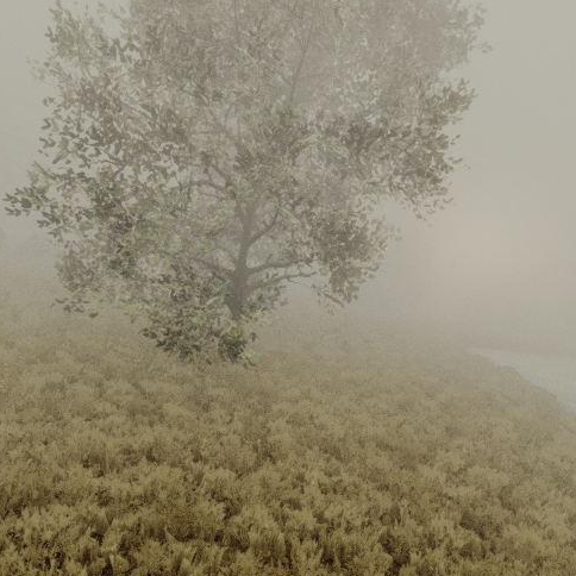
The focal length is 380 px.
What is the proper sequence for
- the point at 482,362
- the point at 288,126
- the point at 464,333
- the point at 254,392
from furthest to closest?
the point at 464,333, the point at 482,362, the point at 254,392, the point at 288,126

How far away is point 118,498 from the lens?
540 cm

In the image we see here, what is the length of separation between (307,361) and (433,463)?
7650mm

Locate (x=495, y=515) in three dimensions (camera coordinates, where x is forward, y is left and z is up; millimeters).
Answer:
(6241, -3684, -4054)

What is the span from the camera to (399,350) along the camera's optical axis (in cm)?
2271

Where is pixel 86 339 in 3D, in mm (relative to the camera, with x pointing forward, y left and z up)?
(13011, 6666, -1800)

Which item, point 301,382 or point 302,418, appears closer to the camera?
point 302,418

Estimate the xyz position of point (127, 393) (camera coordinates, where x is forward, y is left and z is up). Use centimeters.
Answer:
(939, 388, -262)

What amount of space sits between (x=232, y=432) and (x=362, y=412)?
13.0 feet

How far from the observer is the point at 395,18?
11257mm

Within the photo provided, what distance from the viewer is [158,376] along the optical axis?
434 inches

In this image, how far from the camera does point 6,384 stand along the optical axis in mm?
8293

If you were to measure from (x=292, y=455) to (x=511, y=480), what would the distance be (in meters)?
4.78

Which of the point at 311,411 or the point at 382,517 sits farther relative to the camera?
the point at 311,411

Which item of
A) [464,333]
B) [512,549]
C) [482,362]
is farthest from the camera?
[464,333]

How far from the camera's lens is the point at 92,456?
652 centimetres

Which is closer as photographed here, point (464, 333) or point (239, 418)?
point (239, 418)

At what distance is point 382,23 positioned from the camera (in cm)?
1093

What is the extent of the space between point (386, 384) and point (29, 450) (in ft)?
37.1

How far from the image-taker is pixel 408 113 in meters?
13.5

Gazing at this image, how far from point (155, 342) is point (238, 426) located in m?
6.64

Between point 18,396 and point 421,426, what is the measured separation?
9.66 meters
